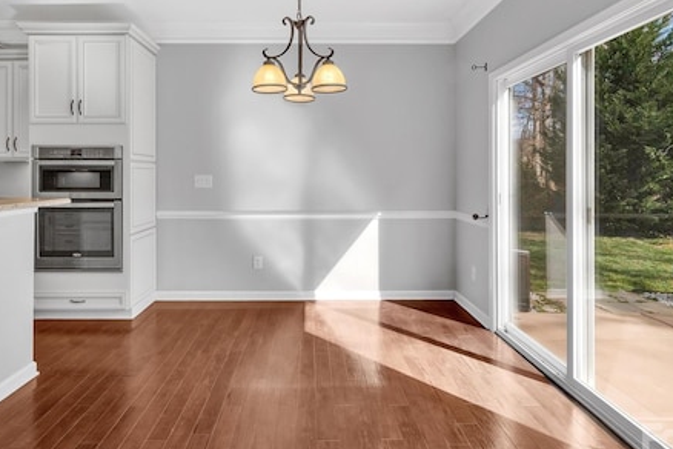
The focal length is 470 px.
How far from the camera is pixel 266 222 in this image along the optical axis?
4733 millimetres

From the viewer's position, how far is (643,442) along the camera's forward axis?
7.53ft

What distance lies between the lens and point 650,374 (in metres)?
2.37

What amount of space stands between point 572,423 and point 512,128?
2110mm

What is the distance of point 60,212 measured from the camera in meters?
3.99

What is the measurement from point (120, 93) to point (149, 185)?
0.95 m

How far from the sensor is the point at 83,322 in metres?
4.09

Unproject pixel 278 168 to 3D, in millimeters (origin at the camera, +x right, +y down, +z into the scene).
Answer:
(-590, -576, 4699)

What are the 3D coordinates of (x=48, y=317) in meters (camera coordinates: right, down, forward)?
(-2.58, 0.82, 4.14)

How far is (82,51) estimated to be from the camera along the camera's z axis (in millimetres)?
3840

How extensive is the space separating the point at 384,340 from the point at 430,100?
245 centimetres

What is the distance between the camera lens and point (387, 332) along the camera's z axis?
3.88 meters

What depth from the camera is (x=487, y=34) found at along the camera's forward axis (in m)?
3.87

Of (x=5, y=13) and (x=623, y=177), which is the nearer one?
(x=623, y=177)

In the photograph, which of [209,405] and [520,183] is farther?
[520,183]

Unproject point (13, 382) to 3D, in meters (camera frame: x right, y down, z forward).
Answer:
(-1.91, 0.92, 2.75)

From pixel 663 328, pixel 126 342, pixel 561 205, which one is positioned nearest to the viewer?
pixel 663 328

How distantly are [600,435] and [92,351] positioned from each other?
3192 mm

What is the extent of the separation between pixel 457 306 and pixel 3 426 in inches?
144

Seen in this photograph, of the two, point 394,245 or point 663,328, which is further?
point 394,245

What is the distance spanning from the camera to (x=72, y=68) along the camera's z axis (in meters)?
3.85

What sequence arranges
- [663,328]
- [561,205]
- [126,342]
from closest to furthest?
1. [663,328]
2. [561,205]
3. [126,342]

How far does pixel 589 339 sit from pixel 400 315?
1.78 metres
